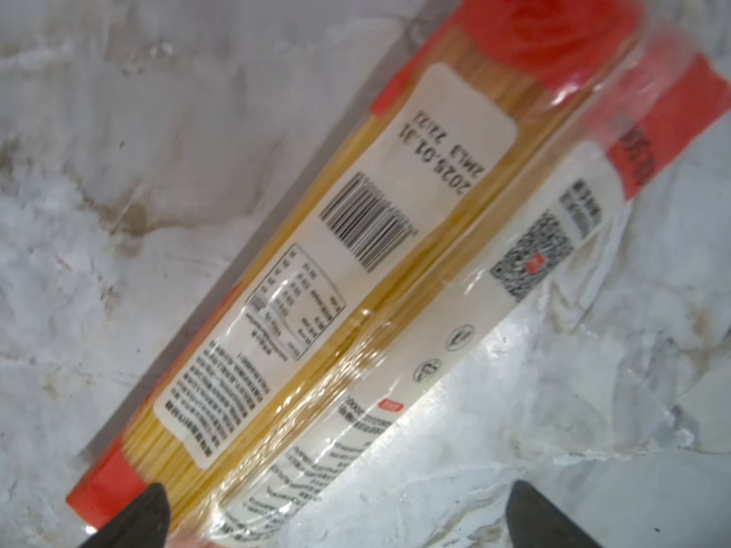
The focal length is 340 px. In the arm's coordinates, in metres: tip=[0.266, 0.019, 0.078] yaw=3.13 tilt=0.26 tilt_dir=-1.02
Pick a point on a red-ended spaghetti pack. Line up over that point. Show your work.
Red-ended spaghetti pack: at (385, 267)
Spot straight below the gripper: (348, 420)
Offset right in the picture ≈ 0.012 m
Offset up in the picture ≈ 0.055 m
Picture right, in the arm's axes = (cos(yaw), sin(yaw)) = (cos(3.13), sin(3.13)) = (-1.000, 0.012)
Picture up, in the arm's axes = (-sin(yaw), cos(yaw)) = (-0.012, -1.000)
Move = offset right × picture right + offset up × picture up = 0.012 × (-1.000, 0.012) + 0.055 × (-0.012, -1.000) = (-0.013, -0.055) m
New position = tip + move = (0.266, 0.019) + (-0.013, -0.055) = (0.253, -0.036) m
Length of the move = √((-0.013)² + (-0.055)²) = 0.057 m
Lined up before the move (within 0.02 m)? 0.057 ≥ 0.02, so no
